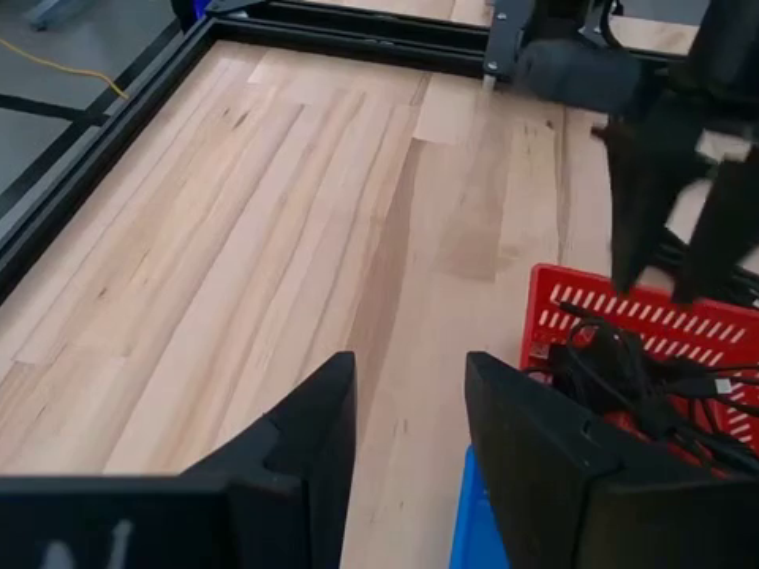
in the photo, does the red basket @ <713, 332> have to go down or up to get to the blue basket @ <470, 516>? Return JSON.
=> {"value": "down"}
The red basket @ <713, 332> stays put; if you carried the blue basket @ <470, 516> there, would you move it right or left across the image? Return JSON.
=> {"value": "right"}
